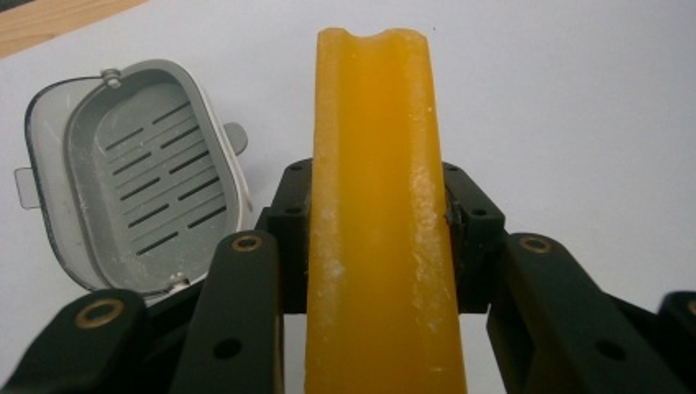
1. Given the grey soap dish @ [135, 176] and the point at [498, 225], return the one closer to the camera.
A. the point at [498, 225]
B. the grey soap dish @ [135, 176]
A
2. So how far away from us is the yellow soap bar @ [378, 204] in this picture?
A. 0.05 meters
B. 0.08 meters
B
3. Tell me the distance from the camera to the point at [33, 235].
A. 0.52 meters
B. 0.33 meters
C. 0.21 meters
C
